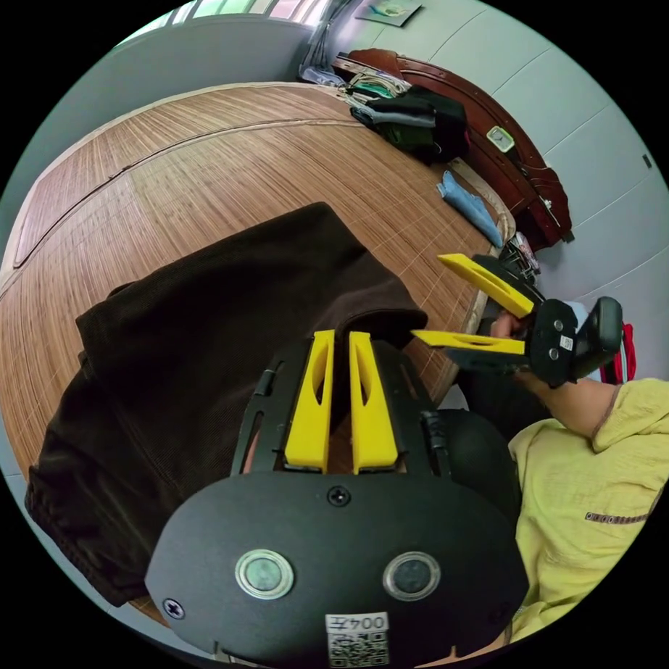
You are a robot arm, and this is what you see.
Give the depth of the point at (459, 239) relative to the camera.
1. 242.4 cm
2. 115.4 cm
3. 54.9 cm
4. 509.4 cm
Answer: 3
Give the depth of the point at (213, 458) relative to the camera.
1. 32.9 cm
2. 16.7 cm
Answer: 2
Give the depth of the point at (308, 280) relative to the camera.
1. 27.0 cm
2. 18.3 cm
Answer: 1
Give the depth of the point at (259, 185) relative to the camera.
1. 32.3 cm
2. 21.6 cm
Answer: 1
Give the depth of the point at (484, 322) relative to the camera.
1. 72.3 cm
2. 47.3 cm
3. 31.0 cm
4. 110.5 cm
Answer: 2
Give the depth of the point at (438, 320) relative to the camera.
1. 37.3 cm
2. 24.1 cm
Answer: 1
